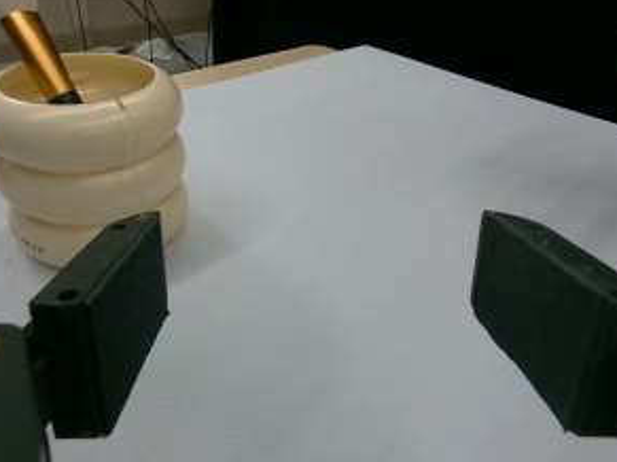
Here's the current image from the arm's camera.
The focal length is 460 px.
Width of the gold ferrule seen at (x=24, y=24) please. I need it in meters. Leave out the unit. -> 0.019
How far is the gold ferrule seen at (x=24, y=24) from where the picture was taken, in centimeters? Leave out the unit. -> 23.8
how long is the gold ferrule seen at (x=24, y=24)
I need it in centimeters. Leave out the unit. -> 4.6
